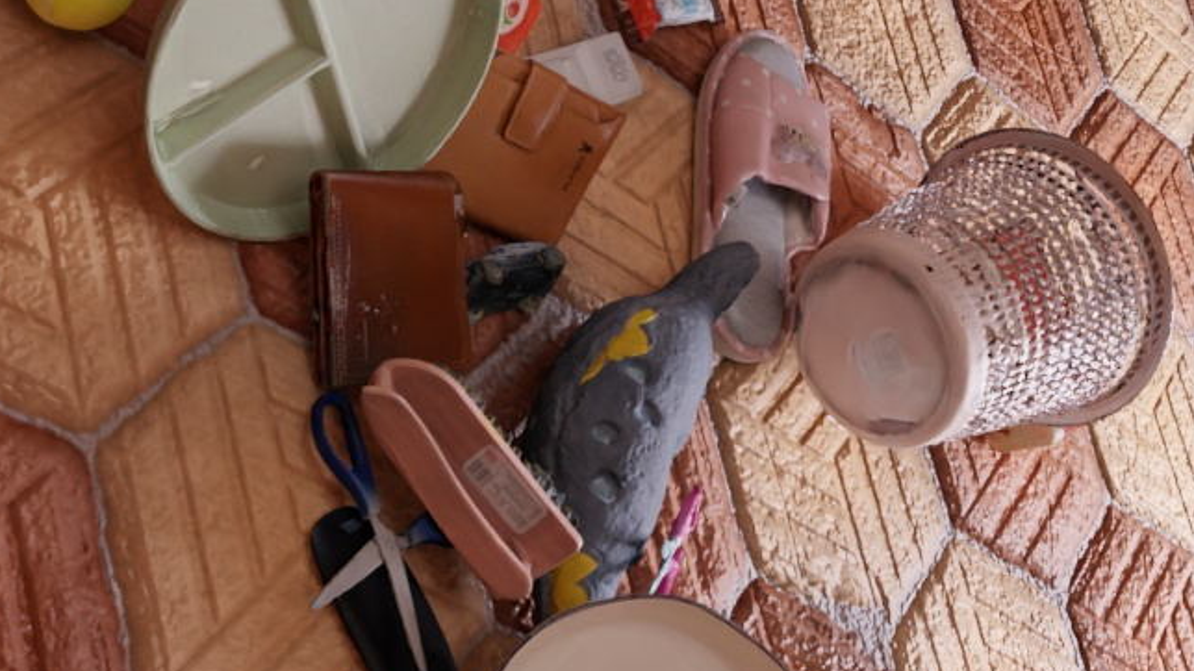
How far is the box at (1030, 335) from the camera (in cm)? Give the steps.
Edges: (1034, 209), (1034, 431)
Physical span: about 17.4 cm
Span in pixels = 431 - 209 = 222 px
Focal length: about 1700 px
Depth = focal length * physical span / span in pixels = 1700 * 17.4 / 222 = 133.2 cm
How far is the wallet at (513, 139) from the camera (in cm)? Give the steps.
Edges: (567, 81), (480, 226)
Physical span: about 10.5 cm
Span in pixels = sqrt((567 - 480)^2 + (226 - 81)^2) = 169 px
Depth = focal length * physical span / span in pixels = 1700 * 10.5 / 169 = 105.6 cm
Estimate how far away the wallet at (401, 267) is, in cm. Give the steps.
Edges: (360, 171), (360, 387)
Physical span: about 12.4 cm
Span in pixels = 387 - 171 = 216 px
Depth = focal length * physical span / span in pixels = 1700 * 12.4 / 216 = 97.6 cm
